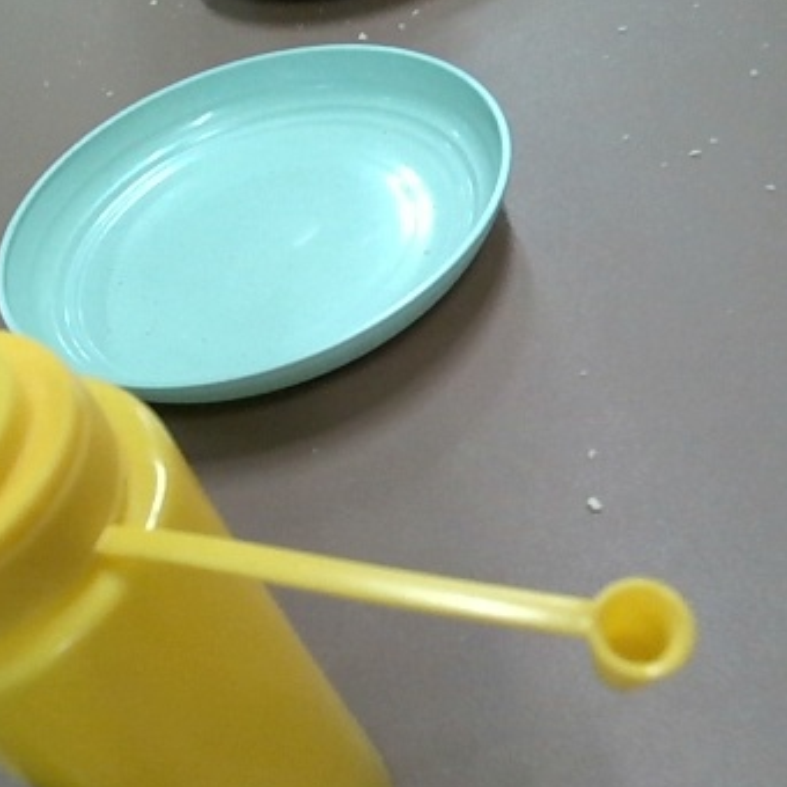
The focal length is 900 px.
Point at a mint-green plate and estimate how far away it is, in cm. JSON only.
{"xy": [265, 216], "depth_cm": 35.6}
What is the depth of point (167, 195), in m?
0.378
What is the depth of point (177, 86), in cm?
38.8
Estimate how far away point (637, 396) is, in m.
0.271
